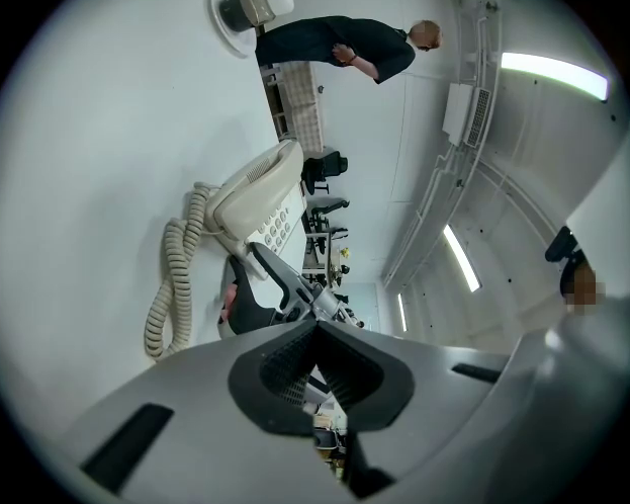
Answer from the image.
The point at (326, 175) or the telephone located at (259, 195): which one is farther away from the camera?
a: the point at (326, 175)
b: the telephone located at (259, 195)
a
Can you tell if the point at (310, 286) is closer to the camera than the point at (256, 187)?
a: No
b: Yes
a
Measure how much further back the point at (410, 183) is relative to the point at (213, 207).
a: 564 cm
b: 290 cm
b
Does the point at (231, 208) sit beyond the 6 cm mark from the camera?
a: Yes
b: No
a
Need depth of the point at (324, 165) from the camera.
a: 268 cm
b: 153 cm
a
